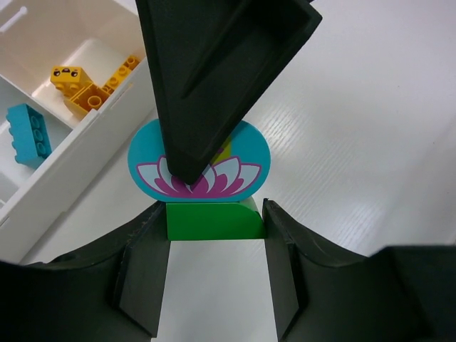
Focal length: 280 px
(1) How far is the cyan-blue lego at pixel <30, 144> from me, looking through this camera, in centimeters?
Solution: 28.2 centimeters
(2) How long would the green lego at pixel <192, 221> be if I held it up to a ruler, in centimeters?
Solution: 4.4 centimeters
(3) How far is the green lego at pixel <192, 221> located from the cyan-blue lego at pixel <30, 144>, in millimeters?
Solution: 247 millimeters
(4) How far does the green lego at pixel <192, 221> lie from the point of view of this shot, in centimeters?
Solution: 12.9 centimeters
